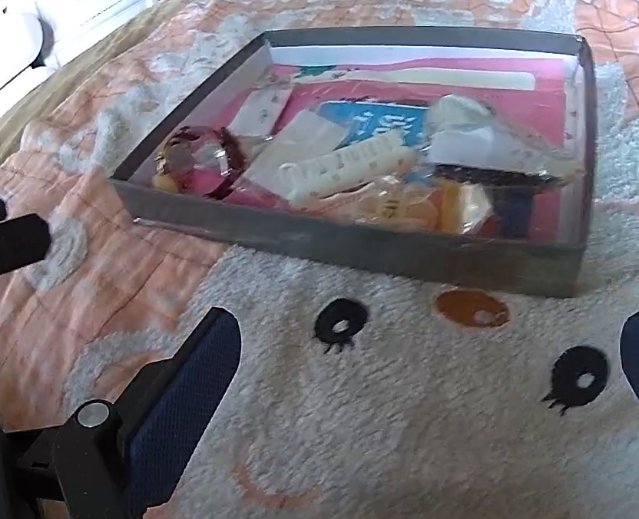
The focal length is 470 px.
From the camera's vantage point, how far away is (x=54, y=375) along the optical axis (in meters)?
0.25

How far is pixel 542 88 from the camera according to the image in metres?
0.32

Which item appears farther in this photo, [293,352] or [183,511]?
[293,352]

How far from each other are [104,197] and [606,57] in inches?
17.27

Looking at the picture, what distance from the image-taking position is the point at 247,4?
64.2cm

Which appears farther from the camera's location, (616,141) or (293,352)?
(616,141)

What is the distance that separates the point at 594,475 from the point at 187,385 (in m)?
0.14

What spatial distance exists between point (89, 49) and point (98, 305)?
704mm

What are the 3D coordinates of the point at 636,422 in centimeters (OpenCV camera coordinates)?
(11.9, 7.1, 14.8)

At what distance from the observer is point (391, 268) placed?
0.783ft

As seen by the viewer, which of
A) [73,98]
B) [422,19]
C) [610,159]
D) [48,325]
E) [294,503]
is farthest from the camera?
[73,98]

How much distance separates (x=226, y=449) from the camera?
0.20m

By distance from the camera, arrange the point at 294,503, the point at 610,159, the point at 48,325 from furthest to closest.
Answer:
the point at 48,325
the point at 610,159
the point at 294,503

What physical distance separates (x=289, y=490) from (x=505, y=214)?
0.16m

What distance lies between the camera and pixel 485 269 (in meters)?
0.21

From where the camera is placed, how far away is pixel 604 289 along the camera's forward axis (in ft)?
0.64

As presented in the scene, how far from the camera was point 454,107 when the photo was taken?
0.20 m

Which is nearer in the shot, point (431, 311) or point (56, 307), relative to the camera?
point (431, 311)

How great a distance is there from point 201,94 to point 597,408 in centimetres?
36.4

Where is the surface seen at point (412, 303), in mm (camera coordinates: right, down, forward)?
(45, 22, 230)

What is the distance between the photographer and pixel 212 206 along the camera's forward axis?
0.873 feet

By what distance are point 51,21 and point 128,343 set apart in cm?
146.8

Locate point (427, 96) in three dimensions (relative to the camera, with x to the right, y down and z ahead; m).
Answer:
(0.082, -0.126, 0.343)
